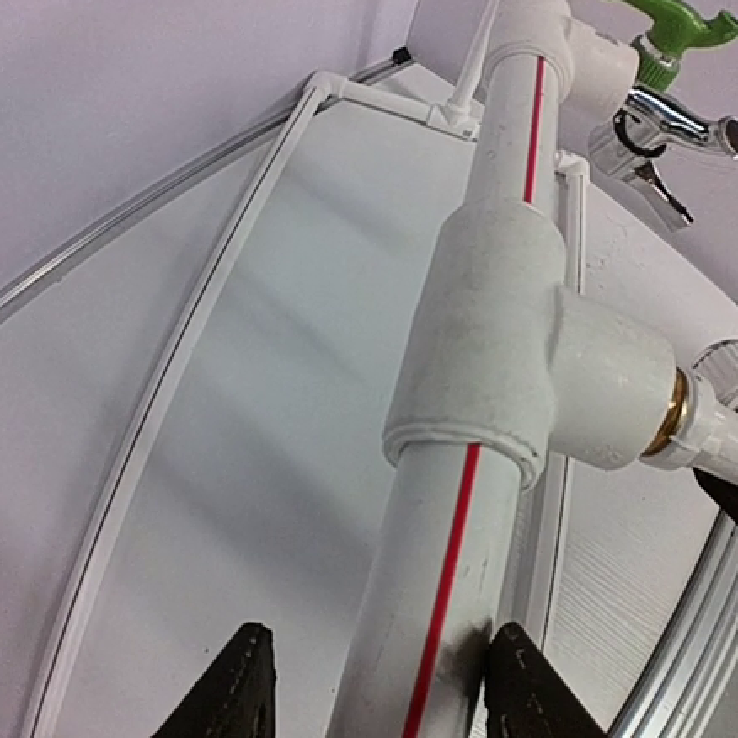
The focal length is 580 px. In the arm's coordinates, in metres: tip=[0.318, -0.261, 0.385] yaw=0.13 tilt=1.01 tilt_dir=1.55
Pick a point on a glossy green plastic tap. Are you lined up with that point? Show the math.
Glossy green plastic tap: at (679, 31)
Where the gripper would land if it went straight down: (388, 645)
Error right in the image: about 0.192 m
Error up in the image: about 0.328 m
Image right, in the arm's axes = (cos(yaw), sin(yaw)) = (cos(0.13), sin(0.13)) = (0.992, 0.130)
Image up, in the arm's axes = (-sin(yaw), cos(yaw)) = (-0.130, 0.992)
Move = error right * image right + error up * image up = 0.192 * (0.992, 0.130) + 0.328 * (-0.130, 0.992) = (0.148, 0.350) m
Goal = tip + move = (0.318, -0.261) + (0.148, 0.350) = (0.466, 0.089) m
Length of the move = sqrt(0.148^2 + 0.350^2) = 0.380 m
Lined up (within 0.02 m)? 0.380 >= 0.02, so no
